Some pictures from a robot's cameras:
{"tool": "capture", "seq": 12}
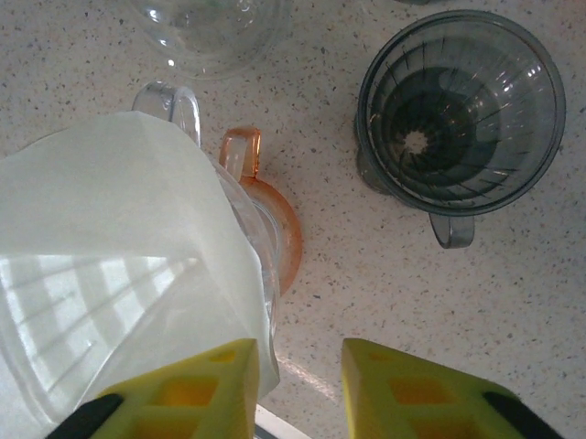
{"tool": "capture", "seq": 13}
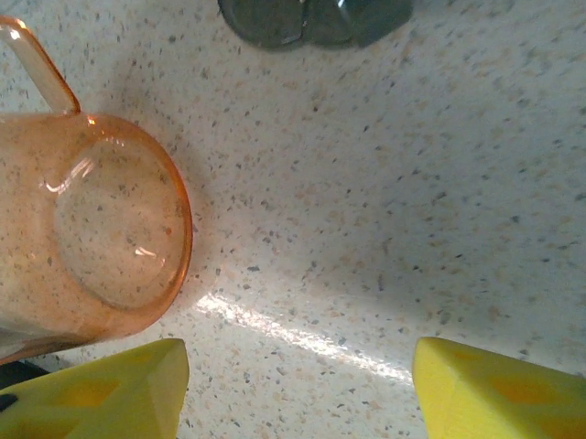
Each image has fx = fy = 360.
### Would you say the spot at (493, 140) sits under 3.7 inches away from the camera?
no

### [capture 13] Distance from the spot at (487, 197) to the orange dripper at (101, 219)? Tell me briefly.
~6.7 inches

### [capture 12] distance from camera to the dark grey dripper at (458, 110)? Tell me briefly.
Somewhere near 9.1 inches.

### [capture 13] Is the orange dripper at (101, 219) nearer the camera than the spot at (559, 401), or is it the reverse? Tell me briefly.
Looks like the spot at (559, 401).

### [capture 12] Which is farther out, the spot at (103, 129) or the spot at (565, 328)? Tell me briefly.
My answer is the spot at (565, 328).

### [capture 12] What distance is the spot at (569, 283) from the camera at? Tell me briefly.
Around 10.4 inches.

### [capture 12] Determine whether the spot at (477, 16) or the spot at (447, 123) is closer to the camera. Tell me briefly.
Going with the spot at (477, 16).

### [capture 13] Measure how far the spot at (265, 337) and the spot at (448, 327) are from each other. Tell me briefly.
Just about 3.0 inches.

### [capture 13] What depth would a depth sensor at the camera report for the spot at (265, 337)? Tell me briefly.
I'd say 6.2 inches.

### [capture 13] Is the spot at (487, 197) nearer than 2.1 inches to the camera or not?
no

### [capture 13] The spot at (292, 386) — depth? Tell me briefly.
The depth is 6.1 inches.

